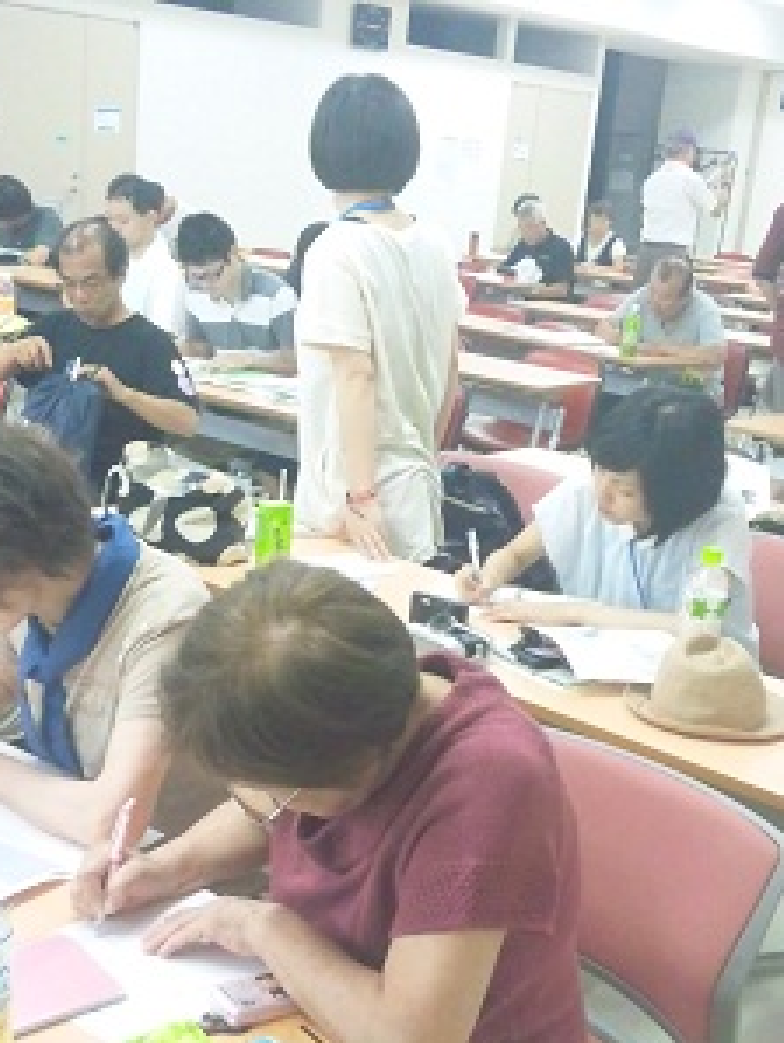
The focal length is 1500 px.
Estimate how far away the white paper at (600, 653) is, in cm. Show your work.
Endpoints: (543, 632), (674, 638)
True span: about 21.9 cm
Apparent span = sqrt((674 - 543)^2 + (638 - 632)^2) = 131 px
Depth = focal length * true span / apparent span = 1500 * 21.9 / 131 = 250.8 cm
